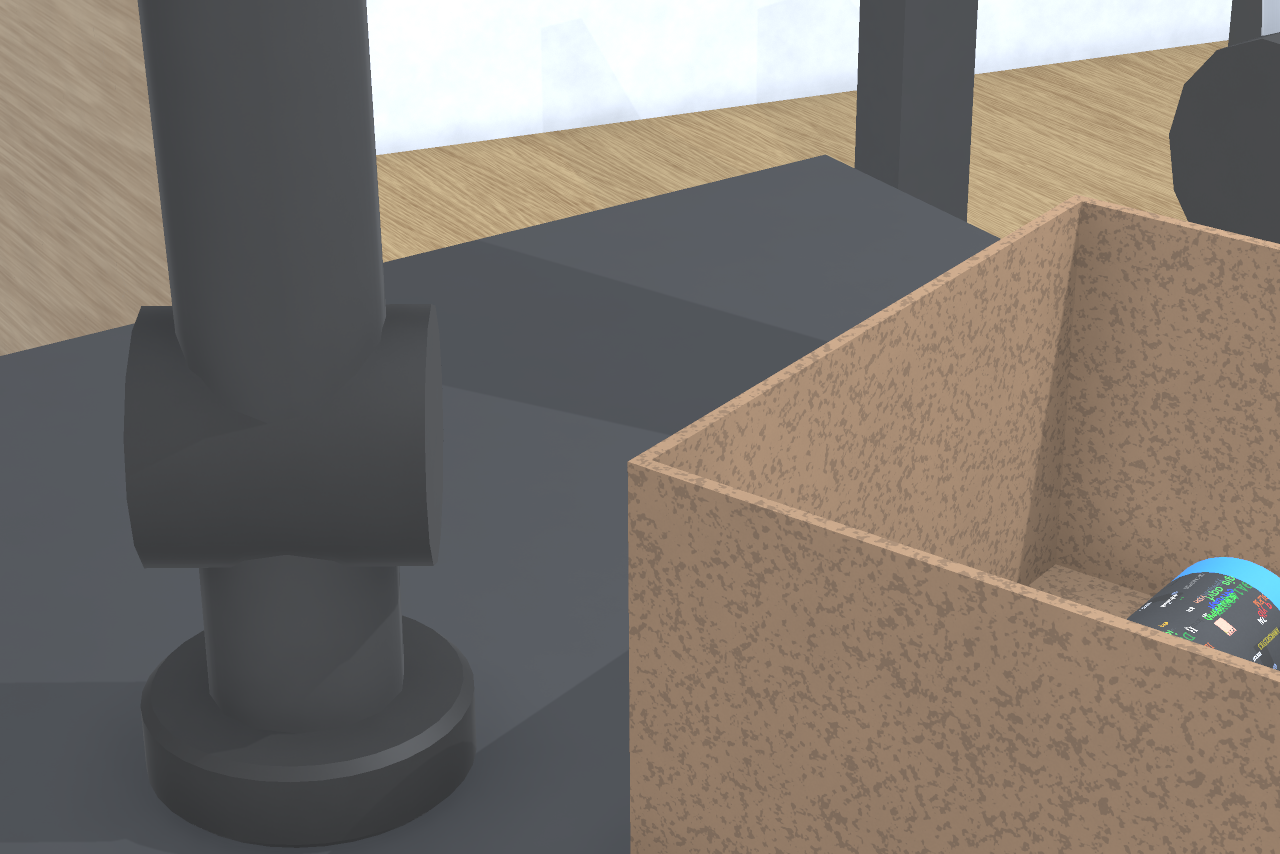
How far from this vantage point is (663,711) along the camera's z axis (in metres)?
0.924

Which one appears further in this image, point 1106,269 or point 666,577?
point 1106,269

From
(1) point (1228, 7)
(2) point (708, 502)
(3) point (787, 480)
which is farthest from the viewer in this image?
(1) point (1228, 7)

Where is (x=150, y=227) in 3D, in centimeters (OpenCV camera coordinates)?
(-44.9, -18.3, 250.3)

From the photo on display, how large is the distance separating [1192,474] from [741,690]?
297 mm

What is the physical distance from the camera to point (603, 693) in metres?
1.086

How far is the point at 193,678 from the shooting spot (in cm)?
103.0

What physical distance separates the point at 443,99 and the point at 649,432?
2314 mm

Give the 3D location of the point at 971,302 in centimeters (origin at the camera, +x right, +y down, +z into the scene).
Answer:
(12.7, -4.8, 104.6)

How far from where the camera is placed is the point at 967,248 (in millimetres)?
1502

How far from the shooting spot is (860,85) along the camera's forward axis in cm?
317.9

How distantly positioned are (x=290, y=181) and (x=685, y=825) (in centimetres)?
25.8

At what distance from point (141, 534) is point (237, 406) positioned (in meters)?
0.059

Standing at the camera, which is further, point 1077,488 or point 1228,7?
point 1228,7

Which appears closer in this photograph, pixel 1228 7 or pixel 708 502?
pixel 708 502

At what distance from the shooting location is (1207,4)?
393.1cm

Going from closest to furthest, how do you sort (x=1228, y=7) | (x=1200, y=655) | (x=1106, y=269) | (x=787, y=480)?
(x=1200, y=655)
(x=787, y=480)
(x=1106, y=269)
(x=1228, y=7)

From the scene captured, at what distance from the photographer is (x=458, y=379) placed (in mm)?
1352

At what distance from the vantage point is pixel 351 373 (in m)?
0.939

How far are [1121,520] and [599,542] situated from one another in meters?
0.227

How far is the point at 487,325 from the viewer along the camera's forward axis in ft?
4.630

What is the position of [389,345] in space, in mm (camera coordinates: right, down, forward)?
(-87, -28, 948)

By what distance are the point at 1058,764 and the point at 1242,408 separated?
30.6cm
